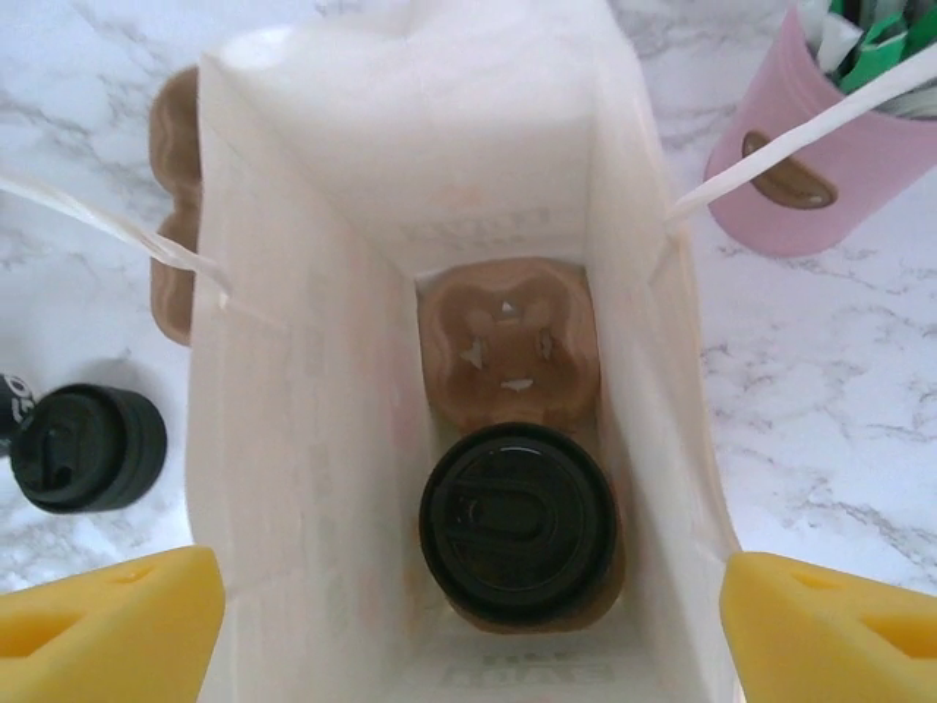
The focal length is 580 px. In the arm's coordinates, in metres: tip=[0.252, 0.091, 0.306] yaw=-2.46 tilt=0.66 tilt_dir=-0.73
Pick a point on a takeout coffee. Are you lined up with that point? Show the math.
Takeout coffee: at (516, 522)
Going straight down, the gripper lands at: (520, 520)
Error right in the picture ≈ -0.002 m
Error up in the picture ≈ -0.001 m
Picture right, in the arm's axes = (cos(yaw), sin(yaw)) = (cos(-2.46), sin(-2.46)) = (-0.777, -0.630)
Picture up, in the arm's axes = (-sin(yaw), cos(yaw)) = (0.630, -0.777)
Move = error right × picture right + error up × picture up = -0.002 × (-0.777, -0.630) + (-0.001) × (0.630, -0.777) = (0.001, 0.002) m
Target = tip + move = (0.252, 0.091) + (0.001, 0.002) = (0.253, 0.093) m
Length of the move = √(0.001² + 0.002²) = 0.002 m
Lined up (within 0.02 m)? 0.002 < 0.02, so yes
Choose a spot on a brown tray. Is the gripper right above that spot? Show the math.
Brown tray: at (505, 344)
Going straight down, the gripper lands at: (520, 520)
Error right in the picture ≈ -0.013 m
Error up in the picture ≈ 0.105 m
Picture right, in the arm's axes = (cos(yaw), sin(yaw)) = (cos(-2.46), sin(-2.46)) = (-0.777, -0.630)
Picture up, in the arm's axes = (-sin(yaw), cos(yaw)) = (0.630, -0.777)
Move = error right × picture right + error up × picture up = -0.013 × (-0.777, -0.630) + 0.105 × (0.630, -0.777) = (0.076, -0.073) m
Target = tip + move = (0.252, 0.091) + (0.076, -0.073) = (0.328, 0.018) m
Length of the move = √(0.076² + (-0.073)²) = 0.105 m
Lined up (within 0.02 m)? 0.105 ≥ 0.02, so no
